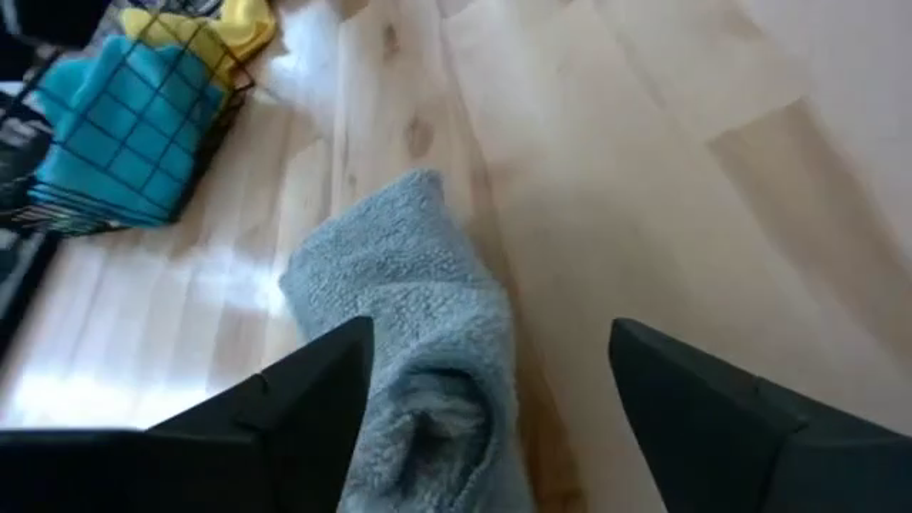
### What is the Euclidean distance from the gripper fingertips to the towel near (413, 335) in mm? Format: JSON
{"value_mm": 46}

